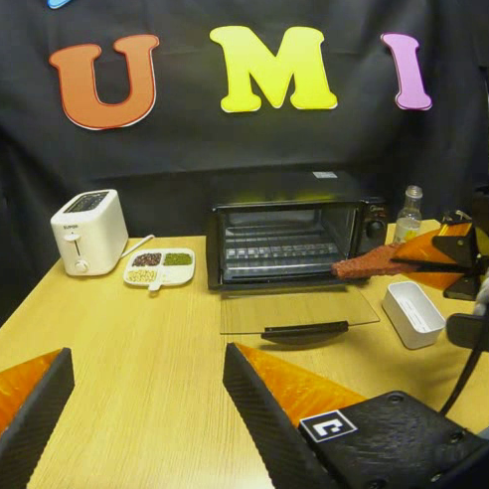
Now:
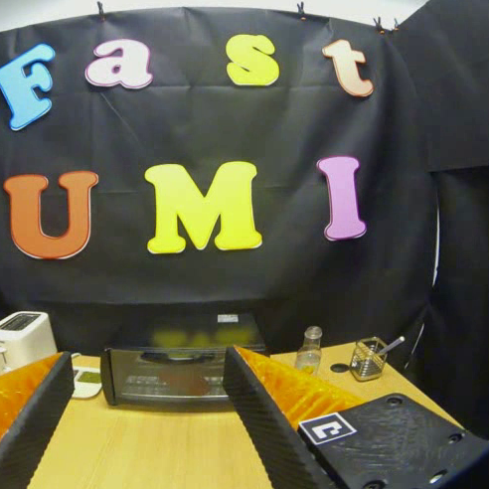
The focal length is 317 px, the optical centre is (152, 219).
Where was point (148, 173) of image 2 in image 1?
[213, 33]
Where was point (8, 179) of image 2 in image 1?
[54, 53]
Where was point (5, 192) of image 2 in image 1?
[52, 66]
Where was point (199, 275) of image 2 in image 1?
[278, 137]
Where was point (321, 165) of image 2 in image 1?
[385, 38]
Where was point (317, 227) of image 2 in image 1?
[388, 94]
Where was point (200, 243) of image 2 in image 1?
[276, 101]
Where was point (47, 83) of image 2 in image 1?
out of view
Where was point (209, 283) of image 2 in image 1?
[289, 145]
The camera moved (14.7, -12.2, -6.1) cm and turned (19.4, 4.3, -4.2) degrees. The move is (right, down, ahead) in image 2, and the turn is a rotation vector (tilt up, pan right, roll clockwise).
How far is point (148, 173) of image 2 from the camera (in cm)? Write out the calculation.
Same point in image 1: (213, 33)
Lens distortion: too large to triangulate
Depth by eye ~ 93.4 cm
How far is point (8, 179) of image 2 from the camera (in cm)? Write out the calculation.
Same point in image 1: (54, 53)
Lens distortion: too large to triangulate
Depth by eye ~ 91.3 cm
